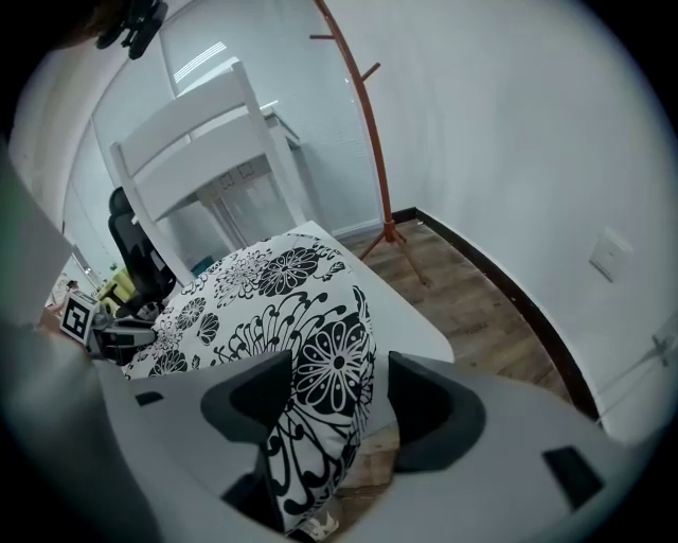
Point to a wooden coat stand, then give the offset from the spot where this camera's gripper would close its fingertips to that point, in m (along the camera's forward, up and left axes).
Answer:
(373,137), offset (0.360, 0.543, -0.131)

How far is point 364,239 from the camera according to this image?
3.691ft

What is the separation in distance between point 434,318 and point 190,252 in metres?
1.778

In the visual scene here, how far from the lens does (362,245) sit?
1068 mm

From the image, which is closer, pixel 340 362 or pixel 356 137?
pixel 340 362

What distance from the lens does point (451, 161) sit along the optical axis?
21.64 inches

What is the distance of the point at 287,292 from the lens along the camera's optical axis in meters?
0.135

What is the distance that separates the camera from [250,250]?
21.5cm

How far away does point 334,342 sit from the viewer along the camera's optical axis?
0.096 m

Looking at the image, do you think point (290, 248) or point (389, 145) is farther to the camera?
point (389, 145)

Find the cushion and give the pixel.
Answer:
(323, 381)

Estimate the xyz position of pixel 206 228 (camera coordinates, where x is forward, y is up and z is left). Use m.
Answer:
(0.987, 0.342, 1.011)

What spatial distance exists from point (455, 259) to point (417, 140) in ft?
2.309

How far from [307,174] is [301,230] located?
713 millimetres

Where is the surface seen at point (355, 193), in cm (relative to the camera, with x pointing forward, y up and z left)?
(103.5, 55.3, -11.4)

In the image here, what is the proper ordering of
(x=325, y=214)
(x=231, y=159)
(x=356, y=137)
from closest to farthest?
1. (x=231, y=159)
2. (x=356, y=137)
3. (x=325, y=214)

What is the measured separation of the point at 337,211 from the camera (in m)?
1.107

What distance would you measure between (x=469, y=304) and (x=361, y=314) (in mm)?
653

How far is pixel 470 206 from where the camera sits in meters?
0.551
